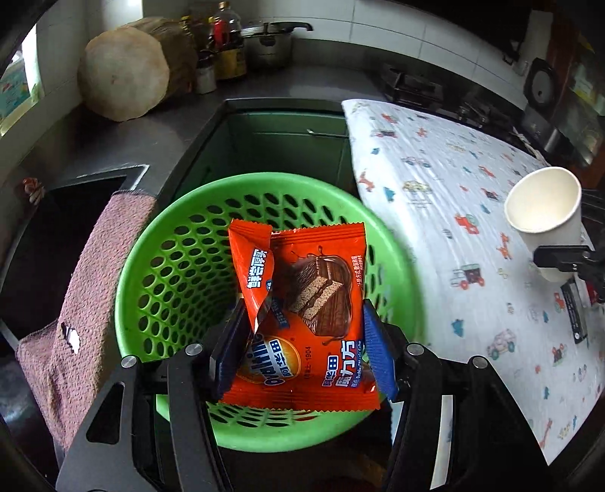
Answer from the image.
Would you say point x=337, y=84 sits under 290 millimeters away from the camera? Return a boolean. false
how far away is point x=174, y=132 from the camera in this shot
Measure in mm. 383 millimeters.
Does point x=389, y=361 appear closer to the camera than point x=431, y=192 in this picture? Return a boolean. true
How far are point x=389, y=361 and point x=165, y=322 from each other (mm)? ~237 millimeters
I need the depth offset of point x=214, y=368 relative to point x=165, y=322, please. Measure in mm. Estimated -148 millimeters.
